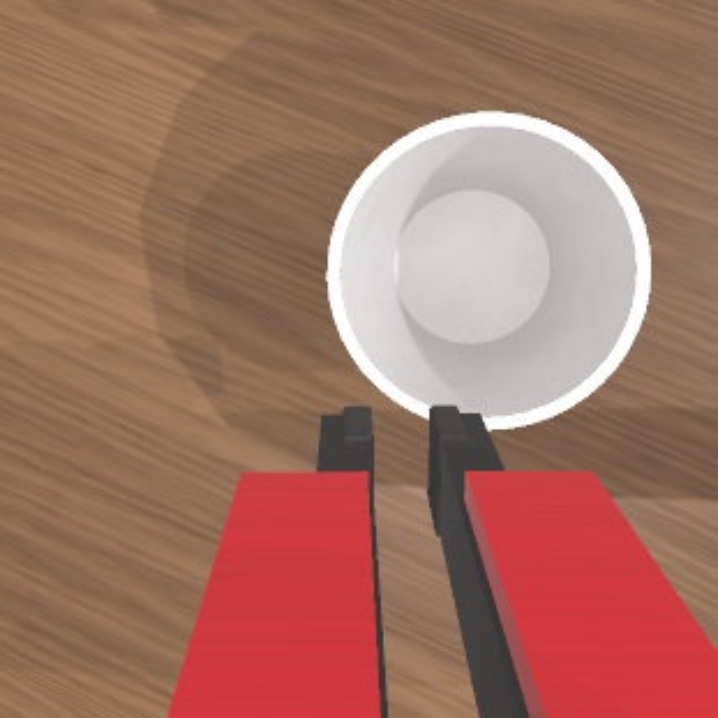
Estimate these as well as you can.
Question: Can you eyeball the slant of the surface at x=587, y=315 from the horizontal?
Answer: about 83 degrees

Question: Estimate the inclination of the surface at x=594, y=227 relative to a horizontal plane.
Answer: about 84 degrees

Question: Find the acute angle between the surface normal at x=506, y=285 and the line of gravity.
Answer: about 0 degrees

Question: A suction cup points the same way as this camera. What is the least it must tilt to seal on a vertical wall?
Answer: about 79 degrees

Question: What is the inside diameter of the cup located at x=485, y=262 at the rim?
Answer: about 6.8 centimeters

